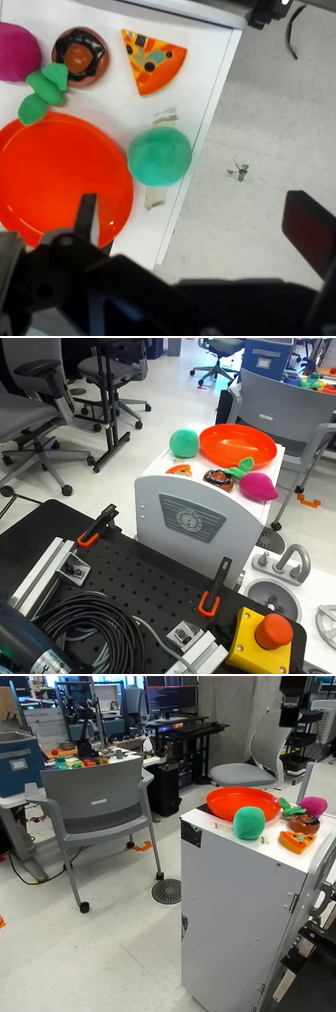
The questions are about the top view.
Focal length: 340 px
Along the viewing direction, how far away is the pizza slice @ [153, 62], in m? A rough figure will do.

0.34 m

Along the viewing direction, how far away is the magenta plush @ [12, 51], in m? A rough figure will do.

0.34 m

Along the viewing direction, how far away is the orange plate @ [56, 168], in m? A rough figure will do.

0.42 m

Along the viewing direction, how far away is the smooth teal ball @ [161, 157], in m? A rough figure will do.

0.33 m

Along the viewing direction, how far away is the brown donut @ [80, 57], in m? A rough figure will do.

0.35 m

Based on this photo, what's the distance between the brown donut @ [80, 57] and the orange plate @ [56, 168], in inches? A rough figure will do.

5 in

